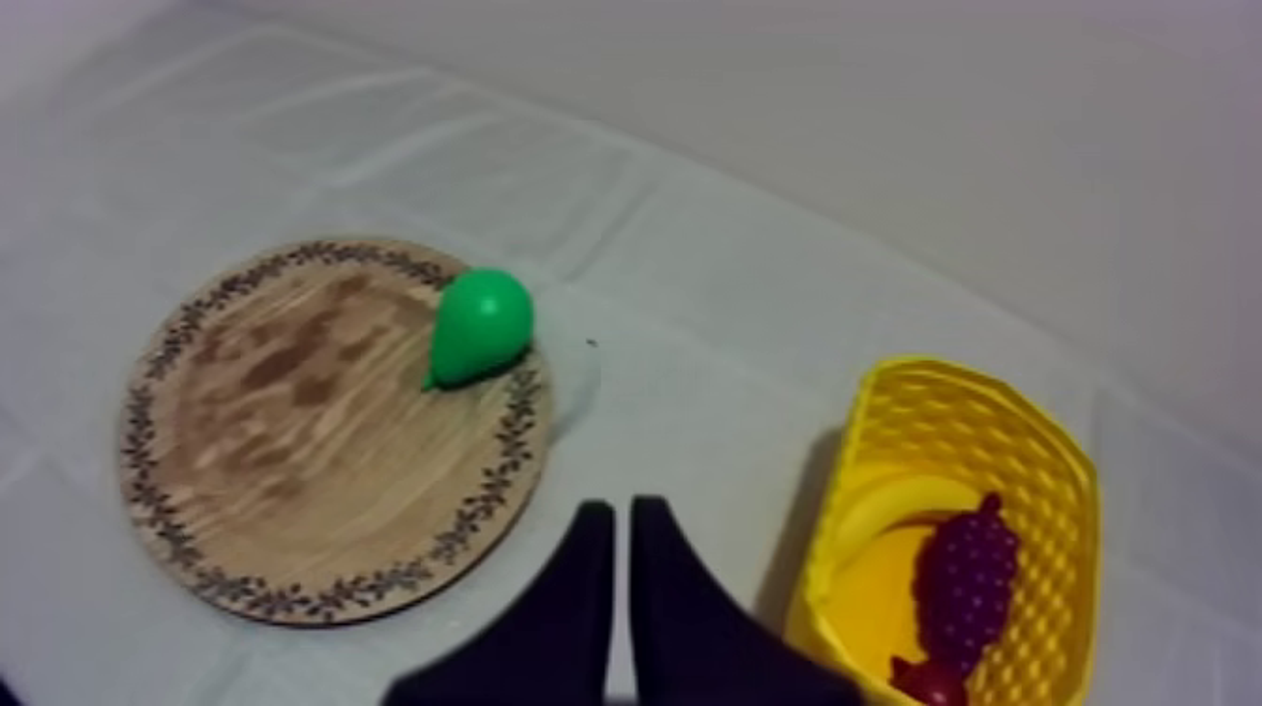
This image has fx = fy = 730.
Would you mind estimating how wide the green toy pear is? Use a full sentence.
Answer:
Side to side, the width of the green toy pear is about 60 mm.
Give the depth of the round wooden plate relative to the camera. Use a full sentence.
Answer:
The estimated depth of the round wooden plate from the camera is 420 mm.
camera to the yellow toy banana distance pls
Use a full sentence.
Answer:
The camera depth at the yellow toy banana is 441 mm.
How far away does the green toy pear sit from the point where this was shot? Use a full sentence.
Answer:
The camera sees the green toy pear at a depth of 440 mm.
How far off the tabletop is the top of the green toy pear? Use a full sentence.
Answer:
The top of the green toy pear is 69 mm above the tabletop.
